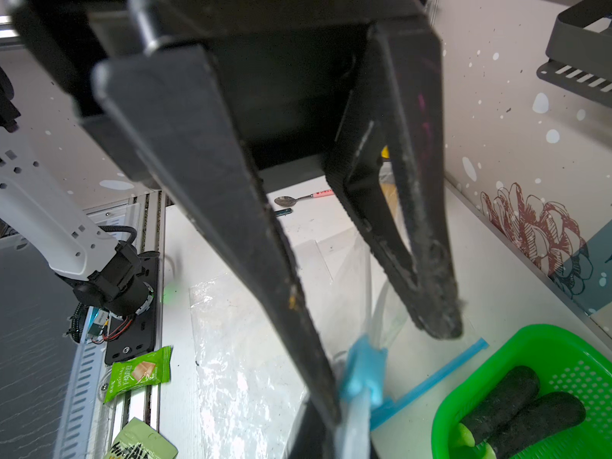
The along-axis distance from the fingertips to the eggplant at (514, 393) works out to 16.5 cm.
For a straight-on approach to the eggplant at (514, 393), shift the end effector 25.3 cm to the right and 26.7 cm down.
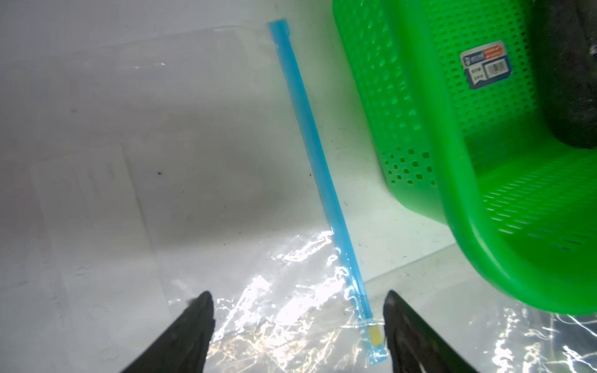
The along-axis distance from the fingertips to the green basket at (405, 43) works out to 5.2 cm.
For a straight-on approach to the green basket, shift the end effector 5.0 cm to the right and 9.8 cm up.
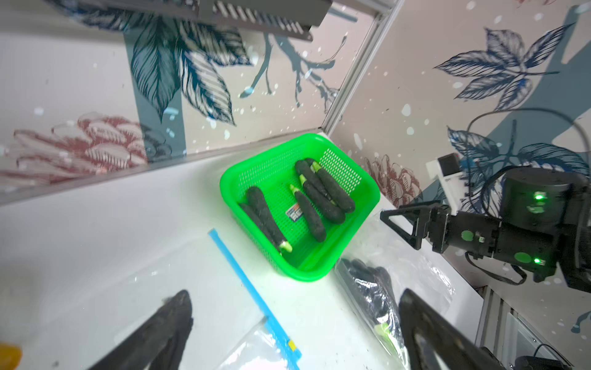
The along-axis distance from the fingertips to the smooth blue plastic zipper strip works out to 12.4 cm.
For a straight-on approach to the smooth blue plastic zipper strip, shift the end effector 0.3 cm to the left and 31.1 cm down.
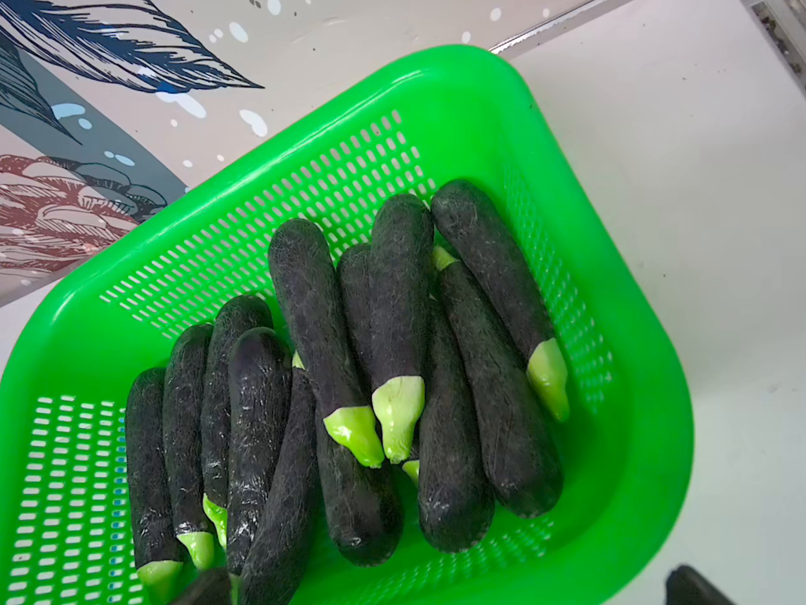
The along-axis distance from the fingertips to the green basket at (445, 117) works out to 22.4 cm.
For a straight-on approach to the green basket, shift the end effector 0.4 cm to the left and 8.3 cm up.
